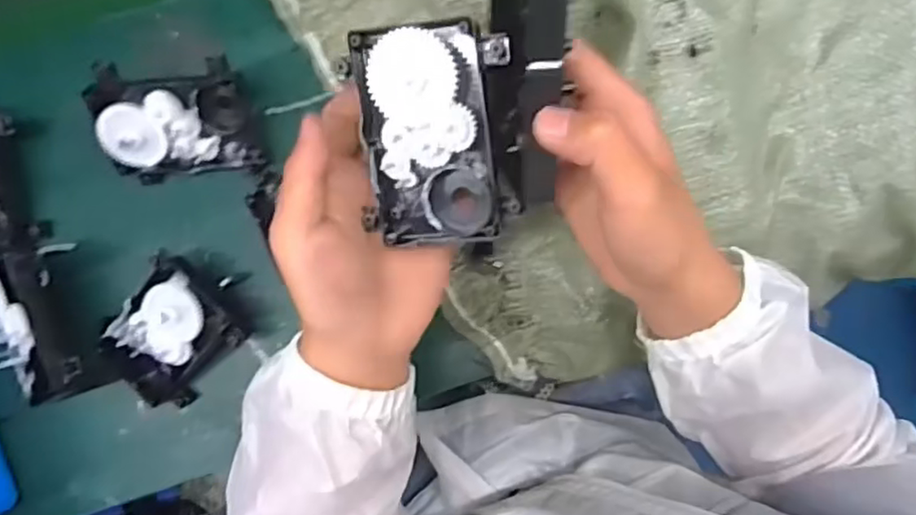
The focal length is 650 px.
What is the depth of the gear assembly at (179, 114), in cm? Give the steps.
Edges: (91, 119), (259, 119)
Actual span ≈ 11.8 cm
Span in pixels = 259 − 91 = 168 px
Distance from the camera = focal length × actual span / span in pixels = 650 × 11.8 / 168 = 45.7 cm
